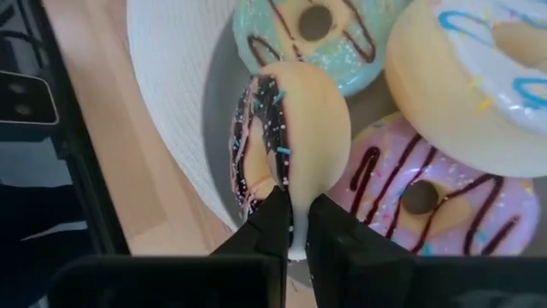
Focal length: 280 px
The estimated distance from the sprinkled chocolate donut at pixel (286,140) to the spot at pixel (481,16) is 80 millimeters.
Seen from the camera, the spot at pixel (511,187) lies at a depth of 105 millimeters.
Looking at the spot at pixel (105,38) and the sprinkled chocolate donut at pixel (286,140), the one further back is the spot at pixel (105,38).
